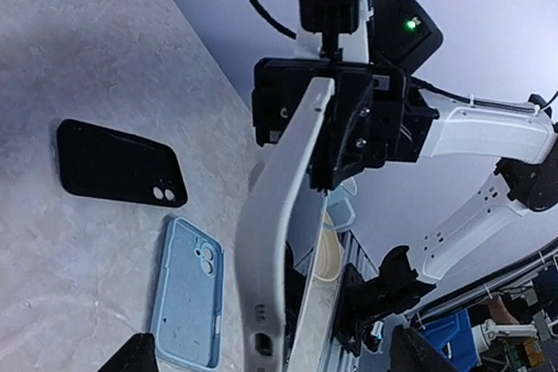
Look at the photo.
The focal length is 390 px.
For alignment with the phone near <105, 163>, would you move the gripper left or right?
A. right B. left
B. left
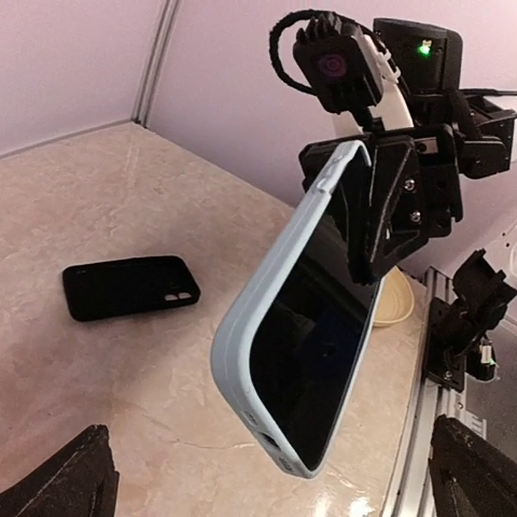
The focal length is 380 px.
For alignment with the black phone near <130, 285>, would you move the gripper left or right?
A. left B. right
A. left
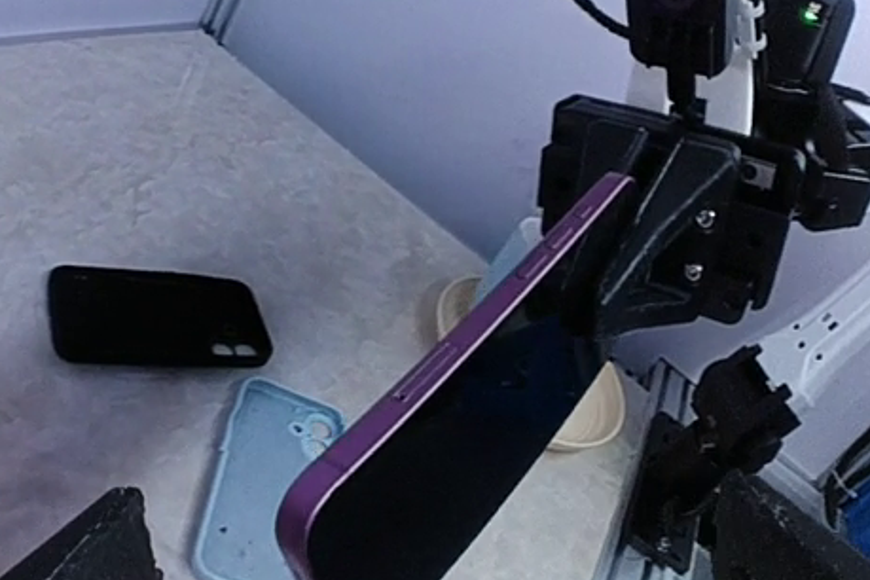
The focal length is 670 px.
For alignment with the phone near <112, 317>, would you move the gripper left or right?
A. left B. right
A. left
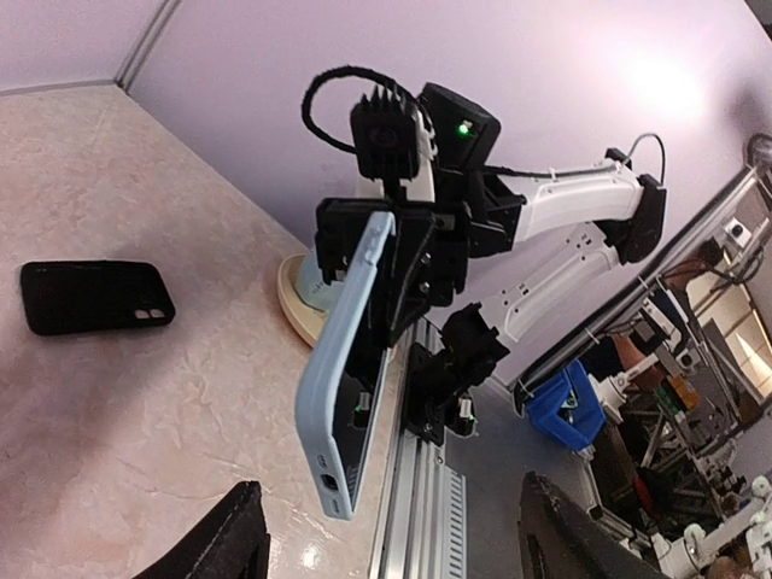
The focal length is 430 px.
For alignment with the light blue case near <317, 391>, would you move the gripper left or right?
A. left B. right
A. left
